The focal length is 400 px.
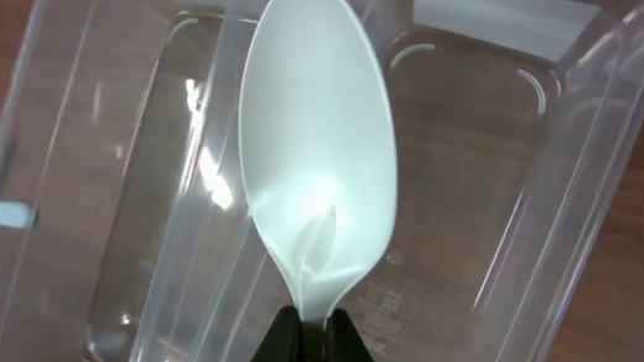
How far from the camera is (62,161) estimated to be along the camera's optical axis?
13.01 inches

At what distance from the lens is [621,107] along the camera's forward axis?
9.63 inches

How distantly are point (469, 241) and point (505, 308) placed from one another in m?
0.045

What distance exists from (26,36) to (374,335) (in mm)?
393

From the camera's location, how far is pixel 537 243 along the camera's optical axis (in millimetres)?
247

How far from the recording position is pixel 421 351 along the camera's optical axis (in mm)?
255

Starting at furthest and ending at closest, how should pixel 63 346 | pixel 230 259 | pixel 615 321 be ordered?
1. pixel 63 346
2. pixel 230 259
3. pixel 615 321

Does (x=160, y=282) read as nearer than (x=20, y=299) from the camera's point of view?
Yes

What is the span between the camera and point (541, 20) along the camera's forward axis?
21.6 cm

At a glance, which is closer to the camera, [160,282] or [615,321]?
[615,321]

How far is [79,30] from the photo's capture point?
34.0cm

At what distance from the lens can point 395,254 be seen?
26.4cm

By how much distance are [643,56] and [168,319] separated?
1.187 feet

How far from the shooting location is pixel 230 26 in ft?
0.692

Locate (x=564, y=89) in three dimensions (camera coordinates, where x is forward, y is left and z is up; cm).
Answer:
(25.2, -15.2, 5.8)

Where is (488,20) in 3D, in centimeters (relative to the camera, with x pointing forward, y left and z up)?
(23.3, -9.7, 9.4)

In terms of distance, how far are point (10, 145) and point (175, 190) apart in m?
0.173
